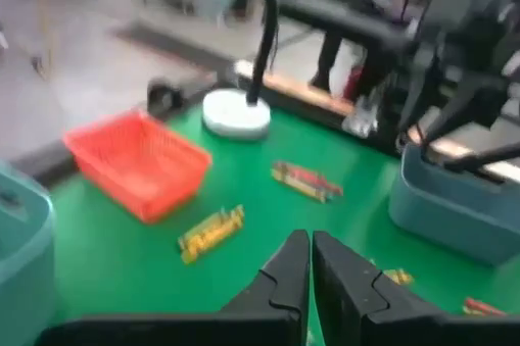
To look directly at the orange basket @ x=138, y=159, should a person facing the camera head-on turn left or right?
right
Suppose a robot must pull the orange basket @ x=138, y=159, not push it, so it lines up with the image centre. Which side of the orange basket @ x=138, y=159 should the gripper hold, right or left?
right
